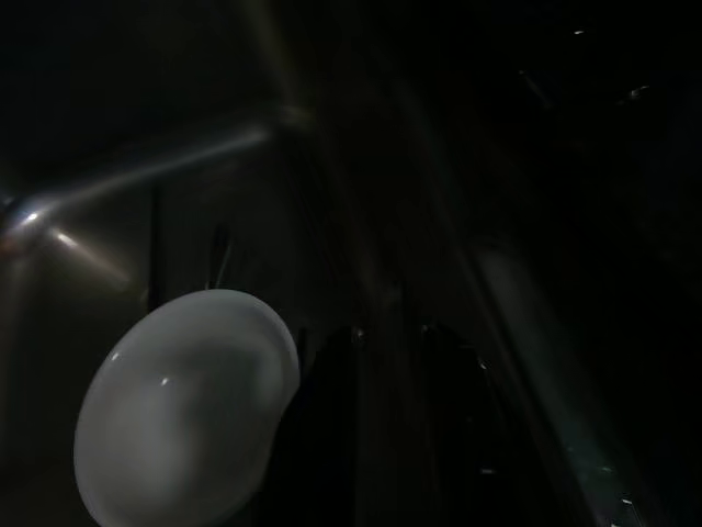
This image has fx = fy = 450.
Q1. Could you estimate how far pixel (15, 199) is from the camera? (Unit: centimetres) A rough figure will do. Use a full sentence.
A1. The estimated depth of pixel (15, 199) from the camera is 38 cm.

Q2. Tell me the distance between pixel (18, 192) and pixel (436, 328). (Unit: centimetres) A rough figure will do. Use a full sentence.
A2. Pixel (18, 192) and pixel (436, 328) sit about 42 cm from each other.

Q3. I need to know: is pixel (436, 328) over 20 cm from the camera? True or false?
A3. False.

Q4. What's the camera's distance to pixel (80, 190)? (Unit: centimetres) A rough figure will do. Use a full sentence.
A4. In this image, the depth of pixel (80, 190) is roughly 40 cm.

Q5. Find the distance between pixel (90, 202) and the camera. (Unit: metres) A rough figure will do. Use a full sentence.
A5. Seen from the camera, pixel (90, 202) lies at a depth of 0.40 m.

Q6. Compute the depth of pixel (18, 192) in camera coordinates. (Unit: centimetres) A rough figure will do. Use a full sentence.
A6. Pixel (18, 192) has a depth from the camera of 38 cm.

